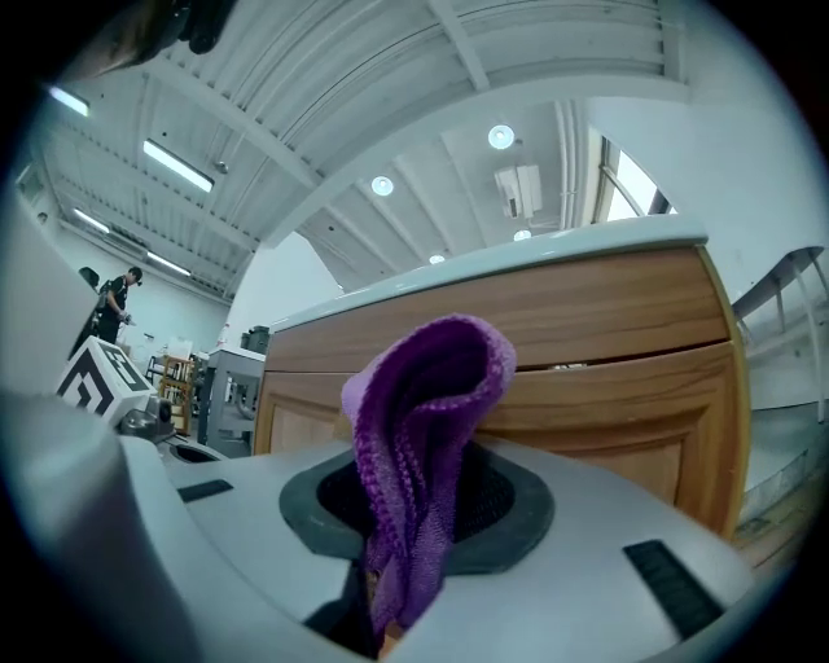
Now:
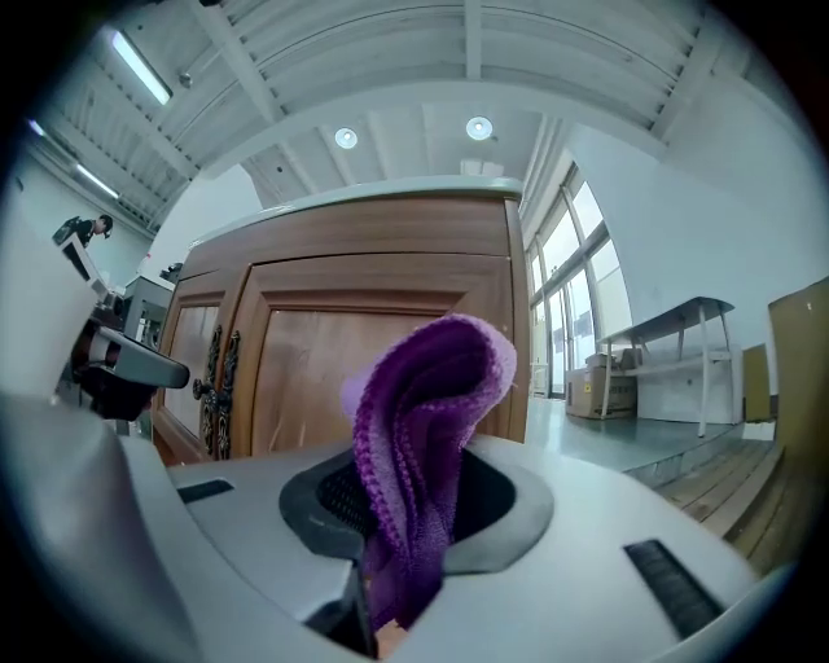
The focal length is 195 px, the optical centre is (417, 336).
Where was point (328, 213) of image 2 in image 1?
[481, 290]
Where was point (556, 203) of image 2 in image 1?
[602, 186]
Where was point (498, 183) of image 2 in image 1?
[687, 225]
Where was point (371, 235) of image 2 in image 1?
[579, 328]
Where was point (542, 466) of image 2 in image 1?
on the gripper
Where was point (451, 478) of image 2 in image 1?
on the gripper
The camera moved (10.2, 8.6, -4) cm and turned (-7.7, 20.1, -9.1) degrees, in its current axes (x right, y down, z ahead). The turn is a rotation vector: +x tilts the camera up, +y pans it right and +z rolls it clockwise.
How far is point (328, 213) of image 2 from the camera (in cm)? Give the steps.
In image 1: (481, 290)
Lens distortion: too large to triangulate
Depth by eye ~ 18.3 cm
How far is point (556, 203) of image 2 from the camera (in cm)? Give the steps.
In image 1: (602, 186)
Lens distortion: too large to triangulate
Depth by eye ~ 342.4 cm
